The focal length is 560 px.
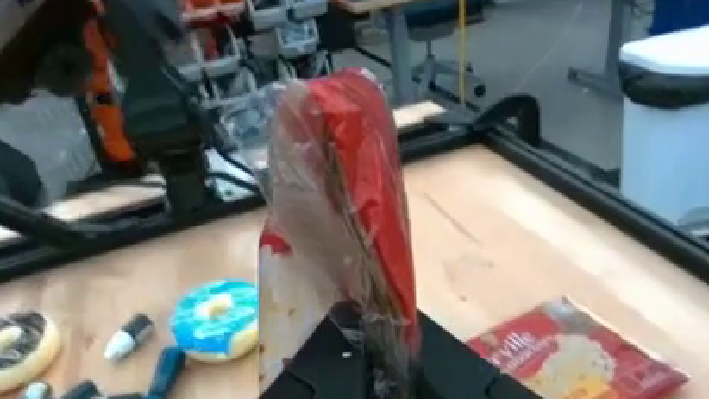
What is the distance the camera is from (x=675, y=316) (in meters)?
0.418

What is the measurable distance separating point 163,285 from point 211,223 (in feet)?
0.391

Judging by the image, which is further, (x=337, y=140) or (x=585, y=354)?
(x=585, y=354)

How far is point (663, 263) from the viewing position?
1.558ft

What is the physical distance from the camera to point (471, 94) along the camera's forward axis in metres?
3.271

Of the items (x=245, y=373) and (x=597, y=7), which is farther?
(x=597, y=7)

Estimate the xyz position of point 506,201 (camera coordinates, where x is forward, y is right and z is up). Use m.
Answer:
(0.596, 0.157, -0.003)

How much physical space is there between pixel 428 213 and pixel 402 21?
2.188 m

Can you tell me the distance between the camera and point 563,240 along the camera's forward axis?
0.521 meters

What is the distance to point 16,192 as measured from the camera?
15.0 cm

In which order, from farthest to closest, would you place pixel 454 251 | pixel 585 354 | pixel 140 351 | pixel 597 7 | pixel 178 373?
pixel 597 7
pixel 454 251
pixel 140 351
pixel 178 373
pixel 585 354

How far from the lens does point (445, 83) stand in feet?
11.086

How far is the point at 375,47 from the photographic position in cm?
383.7

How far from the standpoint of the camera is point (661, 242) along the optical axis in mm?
483

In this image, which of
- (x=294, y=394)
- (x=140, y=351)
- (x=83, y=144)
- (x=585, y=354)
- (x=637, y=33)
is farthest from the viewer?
(x=637, y=33)

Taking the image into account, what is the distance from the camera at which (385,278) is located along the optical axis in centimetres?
8.4

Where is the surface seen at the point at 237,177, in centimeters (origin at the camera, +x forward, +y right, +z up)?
(67.2, -14.3, 2.7)

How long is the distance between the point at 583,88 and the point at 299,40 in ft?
5.534

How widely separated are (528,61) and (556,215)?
10.897 feet

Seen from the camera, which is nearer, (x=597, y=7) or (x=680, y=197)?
(x=680, y=197)

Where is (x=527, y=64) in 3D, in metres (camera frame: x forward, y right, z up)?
(3.570, 1.057, 0.827)

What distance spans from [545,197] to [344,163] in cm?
54.4

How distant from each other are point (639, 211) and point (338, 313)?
0.492 m
